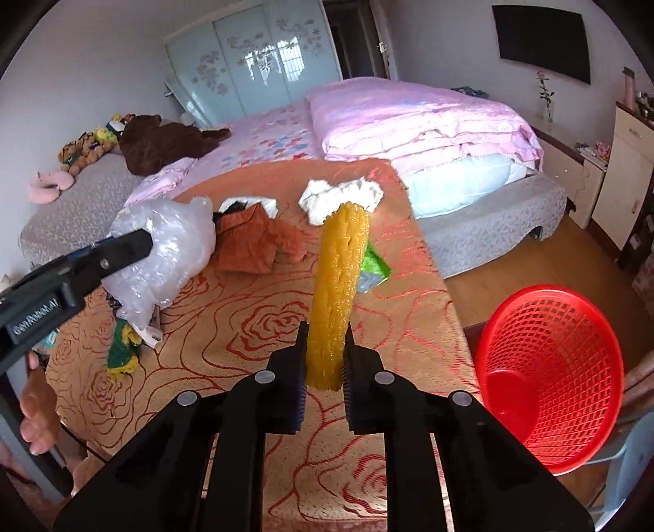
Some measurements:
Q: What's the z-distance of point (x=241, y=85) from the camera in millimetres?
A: 2681 millimetres
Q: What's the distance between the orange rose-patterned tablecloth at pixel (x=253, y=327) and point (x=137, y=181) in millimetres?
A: 1534 millimetres
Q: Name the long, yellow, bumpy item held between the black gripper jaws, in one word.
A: Corn
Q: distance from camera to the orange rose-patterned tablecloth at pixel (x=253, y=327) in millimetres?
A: 202 millimetres
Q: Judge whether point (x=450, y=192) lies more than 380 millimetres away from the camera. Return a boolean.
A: True
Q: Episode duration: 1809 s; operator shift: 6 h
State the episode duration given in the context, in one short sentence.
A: The episode duration is 1809 s.
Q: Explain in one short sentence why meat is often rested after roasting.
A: Resting lets the juices settle back into the meat so it stays moist when cut.
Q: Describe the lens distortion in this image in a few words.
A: Wide-angle, with curved edges
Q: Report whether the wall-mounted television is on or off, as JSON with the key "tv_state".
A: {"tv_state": "off"}
